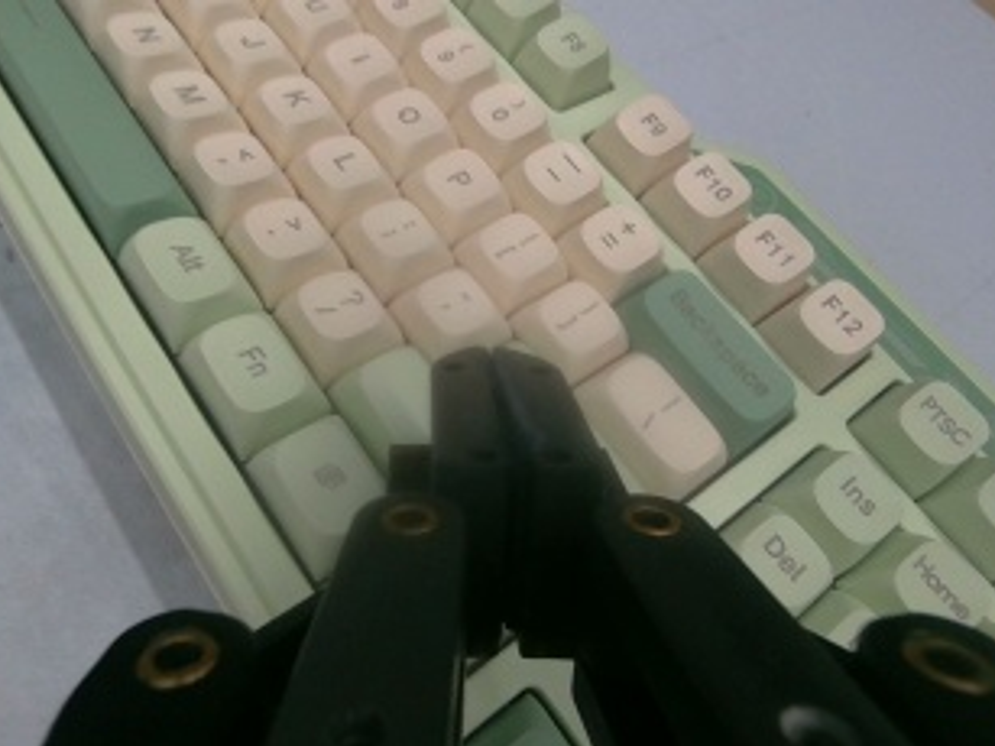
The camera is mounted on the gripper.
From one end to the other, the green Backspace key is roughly 3.6 centimeters.
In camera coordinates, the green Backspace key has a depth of 13.2 centimeters.
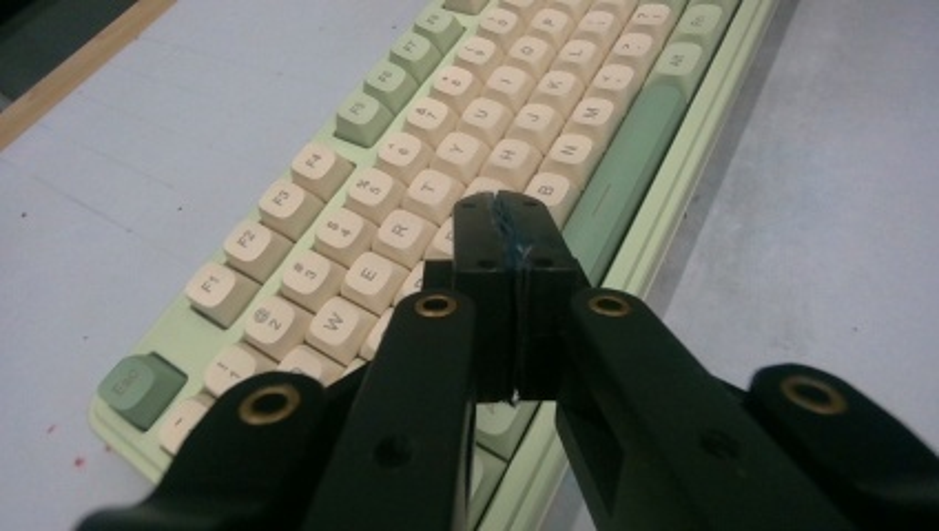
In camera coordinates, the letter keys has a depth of 17.4 centimeters.
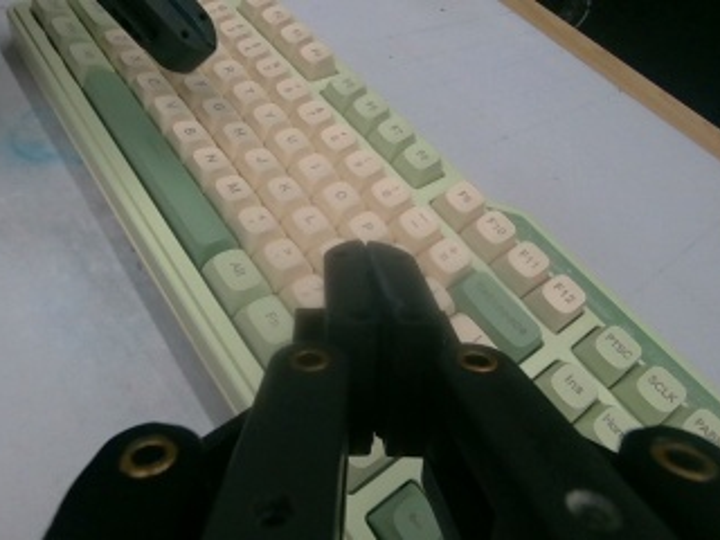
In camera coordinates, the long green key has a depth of 18.4 centimeters.
